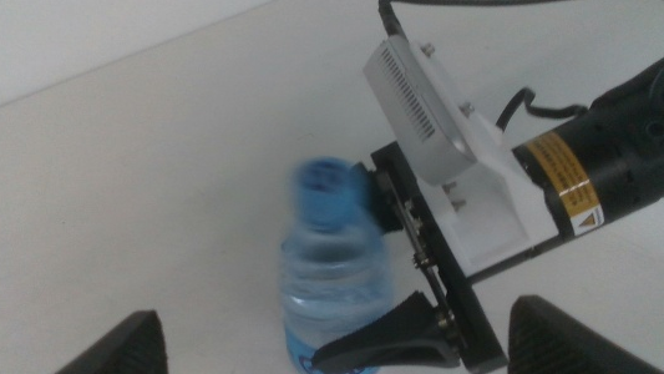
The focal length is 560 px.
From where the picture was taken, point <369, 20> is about 0.656 m away.
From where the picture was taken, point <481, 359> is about 0.245 m away.
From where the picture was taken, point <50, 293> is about 0.412 m away.
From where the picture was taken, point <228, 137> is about 0.526 m away.
